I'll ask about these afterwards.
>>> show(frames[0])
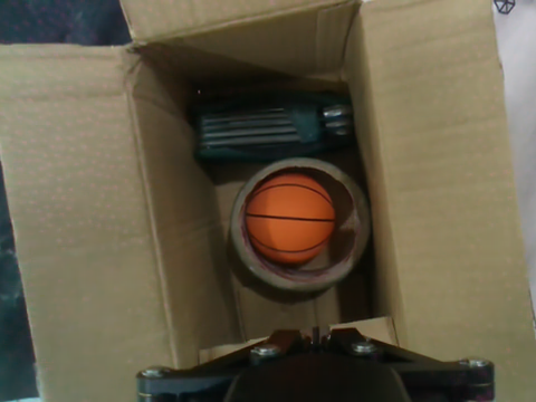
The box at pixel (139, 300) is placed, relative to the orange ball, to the left in this shot.
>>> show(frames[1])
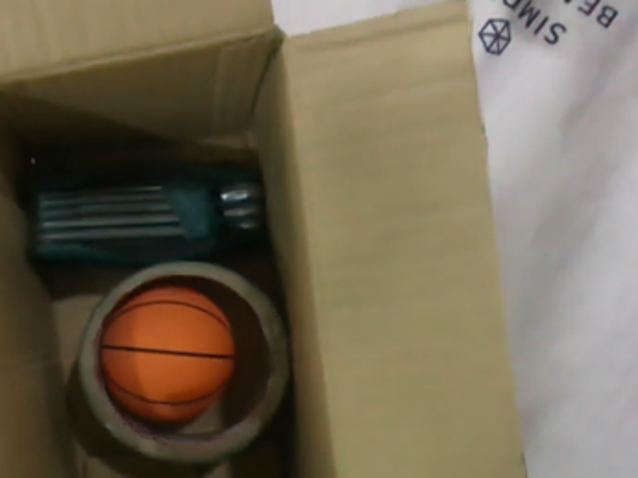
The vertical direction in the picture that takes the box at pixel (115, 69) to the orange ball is down.
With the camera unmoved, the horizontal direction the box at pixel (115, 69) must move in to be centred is right.
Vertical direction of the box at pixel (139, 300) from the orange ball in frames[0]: down
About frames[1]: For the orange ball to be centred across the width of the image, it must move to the right.
